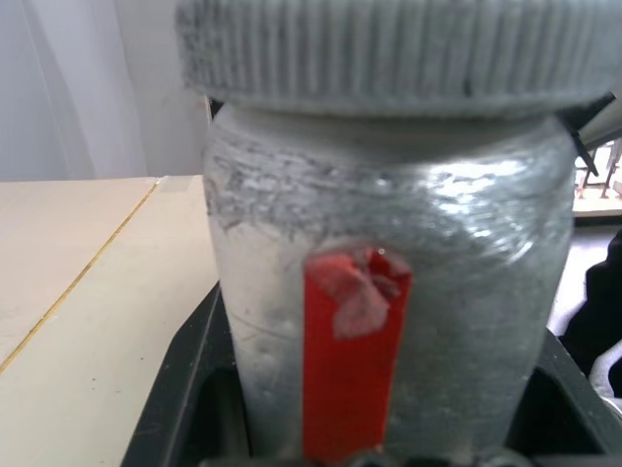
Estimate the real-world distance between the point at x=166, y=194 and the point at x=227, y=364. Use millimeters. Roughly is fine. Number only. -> 451
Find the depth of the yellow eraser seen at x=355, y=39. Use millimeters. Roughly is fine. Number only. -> no yellow eraser in view
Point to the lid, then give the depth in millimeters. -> x=398, y=46, 47 mm
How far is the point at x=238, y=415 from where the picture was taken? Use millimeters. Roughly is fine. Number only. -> 62
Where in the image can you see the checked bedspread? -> no checked bedspread in this image
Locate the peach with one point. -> can't see any peach
